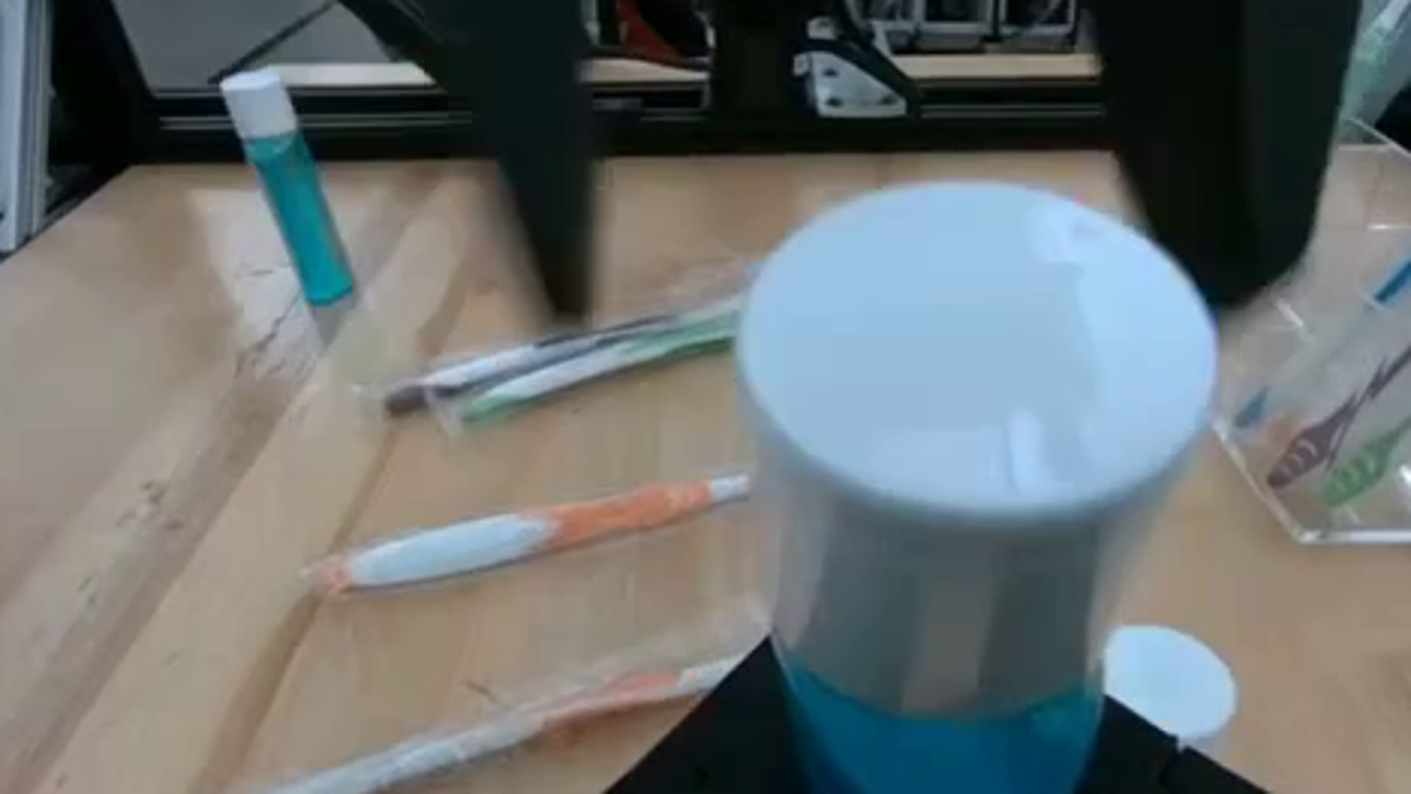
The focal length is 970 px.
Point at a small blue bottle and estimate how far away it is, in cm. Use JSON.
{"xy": [254, 88], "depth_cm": 37.1}
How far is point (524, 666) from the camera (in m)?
0.264
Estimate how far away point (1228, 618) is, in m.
0.276
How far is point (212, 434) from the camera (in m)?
0.347
